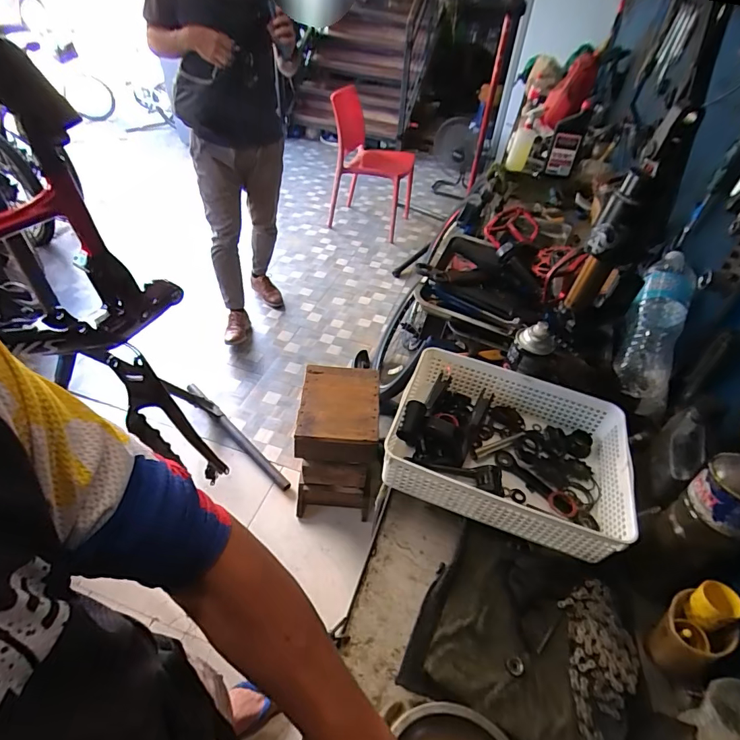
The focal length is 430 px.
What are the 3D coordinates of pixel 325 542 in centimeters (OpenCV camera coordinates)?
(-14.9, 58.3, 146.2)

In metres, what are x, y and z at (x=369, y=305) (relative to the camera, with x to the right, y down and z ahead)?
(-0.002, -0.370, 2.480)

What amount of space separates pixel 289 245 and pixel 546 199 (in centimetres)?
177.6

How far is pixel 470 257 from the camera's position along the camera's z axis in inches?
37.69

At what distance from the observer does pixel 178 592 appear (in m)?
0.339

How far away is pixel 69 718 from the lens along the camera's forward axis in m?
0.233

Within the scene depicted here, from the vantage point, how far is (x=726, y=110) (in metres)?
0.722

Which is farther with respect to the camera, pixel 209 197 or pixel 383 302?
pixel 383 302

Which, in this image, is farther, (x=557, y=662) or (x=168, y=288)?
(x=168, y=288)

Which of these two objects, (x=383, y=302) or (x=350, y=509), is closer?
(x=350, y=509)

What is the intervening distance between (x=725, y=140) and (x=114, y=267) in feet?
3.921

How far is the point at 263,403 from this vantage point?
6.094ft

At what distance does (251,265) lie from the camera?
7.523 feet

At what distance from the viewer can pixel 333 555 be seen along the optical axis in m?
1.433

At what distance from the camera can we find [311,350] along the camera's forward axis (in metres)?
2.150

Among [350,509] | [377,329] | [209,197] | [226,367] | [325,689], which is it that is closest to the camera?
[325,689]

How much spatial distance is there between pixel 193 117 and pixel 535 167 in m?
1.345

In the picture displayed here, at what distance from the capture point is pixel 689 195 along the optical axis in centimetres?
87.0

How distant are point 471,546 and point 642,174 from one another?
19.03 inches

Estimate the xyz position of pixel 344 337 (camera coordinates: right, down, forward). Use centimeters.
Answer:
(-13.3, -16.4, 221.7)

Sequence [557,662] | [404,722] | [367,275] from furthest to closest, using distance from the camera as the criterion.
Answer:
[367,275]
[557,662]
[404,722]

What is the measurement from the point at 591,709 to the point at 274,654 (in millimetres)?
376

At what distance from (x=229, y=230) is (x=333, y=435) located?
1146 mm
